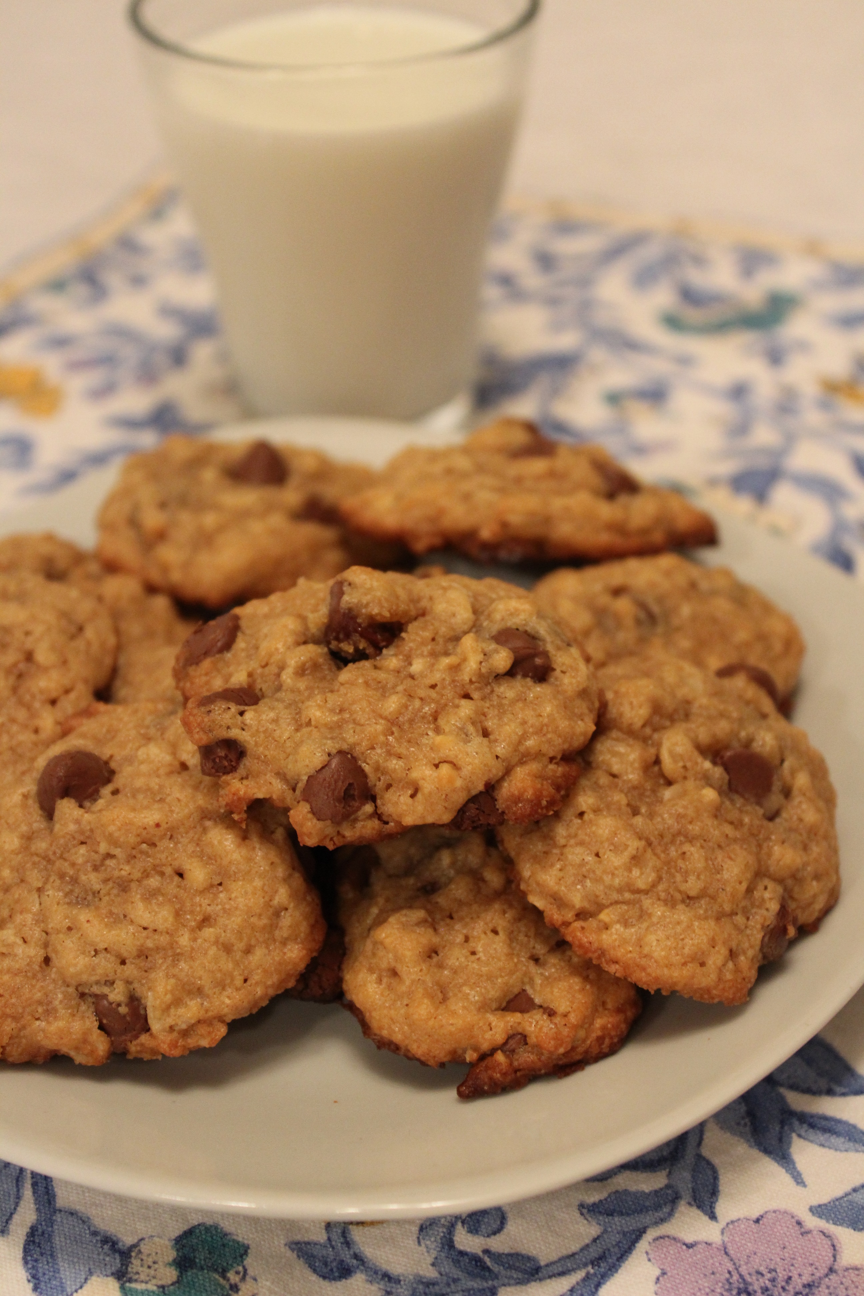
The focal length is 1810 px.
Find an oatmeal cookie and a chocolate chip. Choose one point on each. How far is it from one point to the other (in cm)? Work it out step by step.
Oatmeal cookie: at (390, 704), depth ≈ 29.6 cm
Chocolate chip: at (355, 631), depth ≈ 30.4 cm
Offset in the image plane ≈ 1.3 cm
Depth offset = 30.4 − 29.6 = 0.8 cm
Straight-line distance = √(offset in the image plane² + depth offset²) = √(1.3² + 0.8²) = 1.5 cm
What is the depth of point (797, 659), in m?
0.358
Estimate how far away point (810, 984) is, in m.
0.296
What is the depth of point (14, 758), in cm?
32.2
